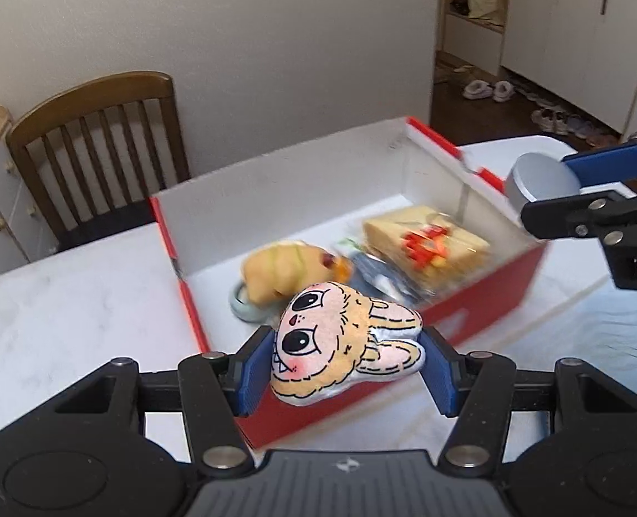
The estimated depth of the spot at pixel [475, 46] from the camera is 2502 millimetres.
Comparing the spot at pixel [168, 108] with the spot at pixel [528, 299], the nearer to the camera is the spot at pixel [528, 299].
The spot at pixel [505, 211] lies at roughly 342 millimetres from the camera.
Between the spot at pixel [358, 278] and the spot at pixel [505, 211], the distance is 145 millimetres.
Comparing the spot at pixel [321, 101] and the spot at pixel [358, 278], the more distant object is the spot at pixel [321, 101].
The spot at pixel [515, 352] lies at roughly 342 millimetres from the camera.
